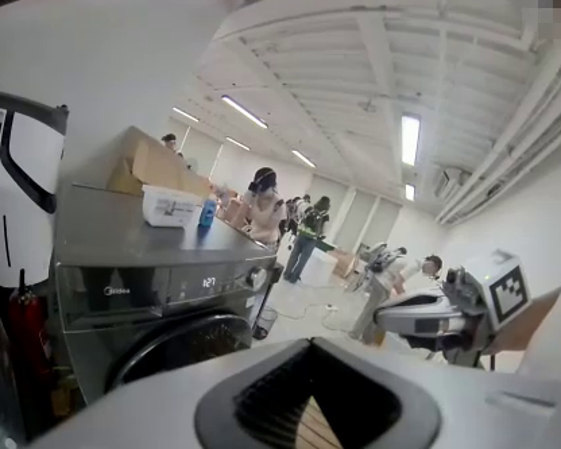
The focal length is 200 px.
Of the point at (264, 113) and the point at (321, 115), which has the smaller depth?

It looks like the point at (321, 115) is nearer.

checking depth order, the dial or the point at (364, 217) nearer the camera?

The dial is nearer the lens.

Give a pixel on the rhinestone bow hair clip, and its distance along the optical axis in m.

No rhinestone bow hair clip in view, so I can't say.

